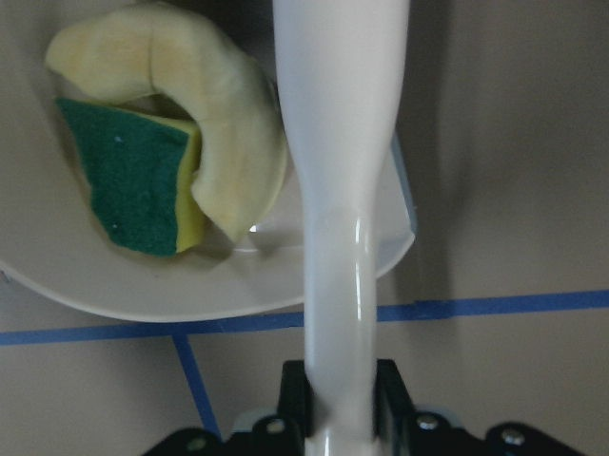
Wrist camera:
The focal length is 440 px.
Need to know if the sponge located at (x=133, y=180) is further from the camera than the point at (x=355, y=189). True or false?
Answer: True.
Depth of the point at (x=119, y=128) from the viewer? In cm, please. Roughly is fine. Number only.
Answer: 18
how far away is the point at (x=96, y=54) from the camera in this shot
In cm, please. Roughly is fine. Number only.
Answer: 18
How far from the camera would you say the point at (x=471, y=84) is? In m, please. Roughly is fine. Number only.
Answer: 0.18
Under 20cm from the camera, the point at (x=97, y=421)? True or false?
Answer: False.
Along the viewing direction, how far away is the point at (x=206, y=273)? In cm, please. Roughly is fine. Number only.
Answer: 21
